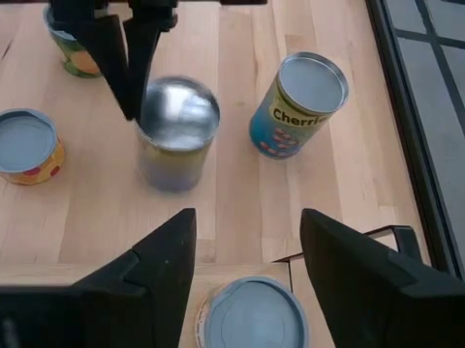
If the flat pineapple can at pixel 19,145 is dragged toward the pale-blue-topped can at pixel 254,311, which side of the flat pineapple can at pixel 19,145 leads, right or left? right
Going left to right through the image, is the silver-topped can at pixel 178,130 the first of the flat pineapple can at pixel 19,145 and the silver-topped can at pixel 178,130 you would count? no
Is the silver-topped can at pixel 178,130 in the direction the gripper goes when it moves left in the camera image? yes
